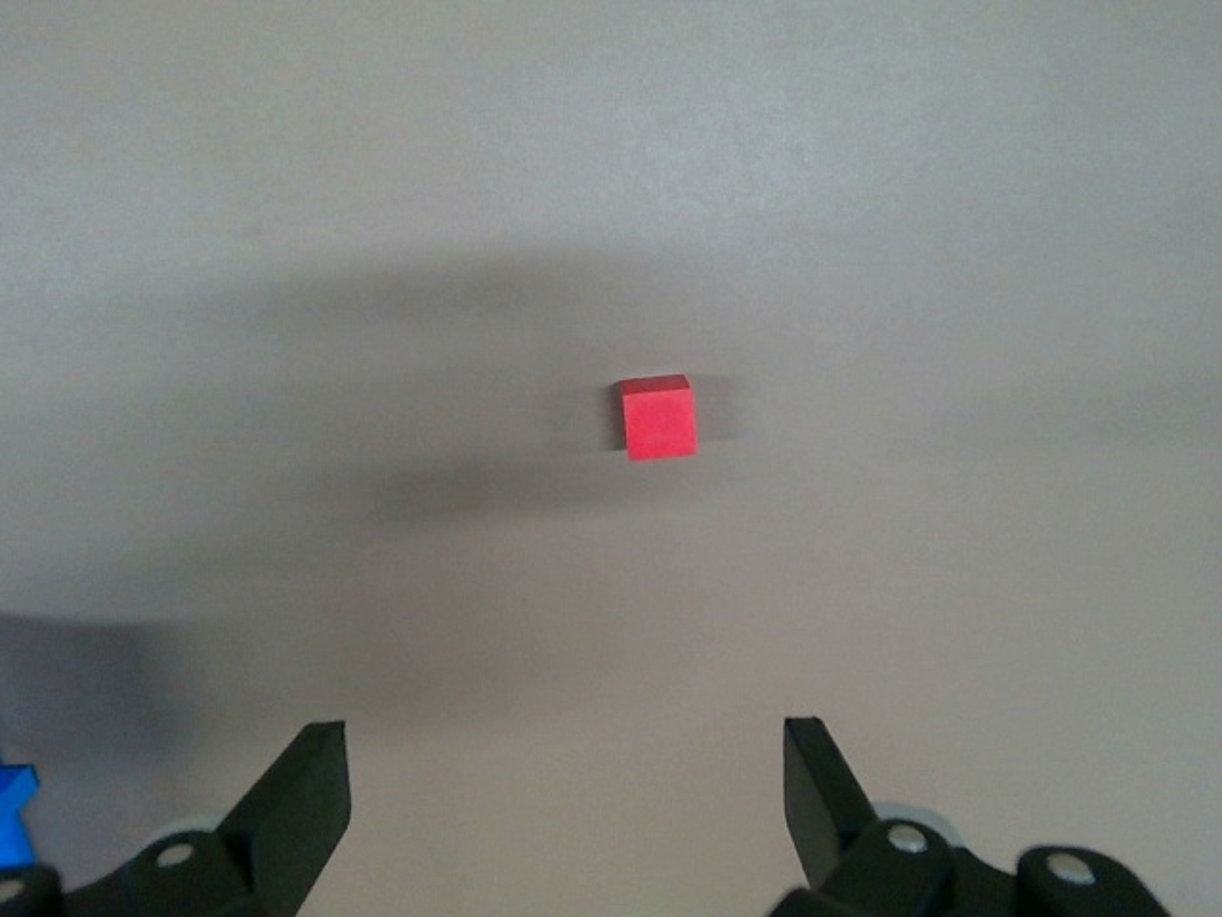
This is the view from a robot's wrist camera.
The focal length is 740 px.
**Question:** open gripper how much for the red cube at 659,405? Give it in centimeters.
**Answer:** My estimate is 3.5 centimeters.

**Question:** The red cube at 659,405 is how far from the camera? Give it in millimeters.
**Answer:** Roughly 375 millimeters from the viewpoint.

